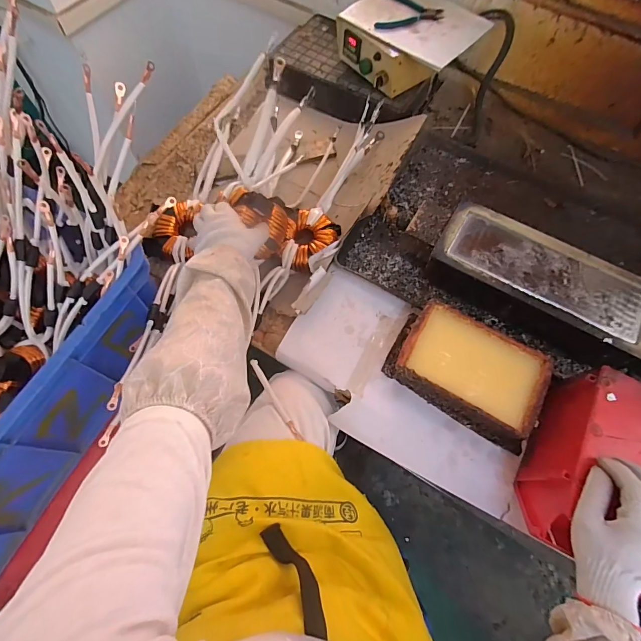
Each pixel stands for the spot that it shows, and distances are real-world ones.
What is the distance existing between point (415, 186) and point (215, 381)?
61.2 centimetres

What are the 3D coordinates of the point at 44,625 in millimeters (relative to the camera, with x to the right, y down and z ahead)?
(-113, 125, 150)

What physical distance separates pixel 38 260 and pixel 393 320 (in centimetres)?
55.8

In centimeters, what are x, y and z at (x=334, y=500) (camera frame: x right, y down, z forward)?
(2.1, 26.4, 53.3)

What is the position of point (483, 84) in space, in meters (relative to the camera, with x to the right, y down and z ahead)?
(0.360, -0.520, 0.794)

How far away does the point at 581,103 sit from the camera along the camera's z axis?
2.695 ft

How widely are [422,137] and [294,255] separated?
41.3 cm

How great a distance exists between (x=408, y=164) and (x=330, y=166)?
0.167 metres

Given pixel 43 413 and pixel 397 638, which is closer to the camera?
pixel 397 638

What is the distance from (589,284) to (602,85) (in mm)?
533

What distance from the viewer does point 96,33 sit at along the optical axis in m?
1.058

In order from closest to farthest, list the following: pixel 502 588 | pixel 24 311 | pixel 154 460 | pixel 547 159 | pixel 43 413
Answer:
pixel 154 460, pixel 43 413, pixel 24 311, pixel 547 159, pixel 502 588

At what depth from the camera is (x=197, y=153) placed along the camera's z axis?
0.804m

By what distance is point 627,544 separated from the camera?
355mm

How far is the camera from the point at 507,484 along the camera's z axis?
0.520 metres

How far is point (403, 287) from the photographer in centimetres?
64.9

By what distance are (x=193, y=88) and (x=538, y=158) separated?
1.227m

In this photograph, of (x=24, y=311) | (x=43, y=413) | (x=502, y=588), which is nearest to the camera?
(x=43, y=413)

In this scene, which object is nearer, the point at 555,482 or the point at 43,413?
the point at 555,482

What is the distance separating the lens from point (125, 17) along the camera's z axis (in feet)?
3.643

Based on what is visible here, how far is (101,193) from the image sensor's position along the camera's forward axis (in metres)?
0.477

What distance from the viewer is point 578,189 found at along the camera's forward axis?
76.1 cm

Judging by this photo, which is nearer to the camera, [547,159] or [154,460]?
[154,460]
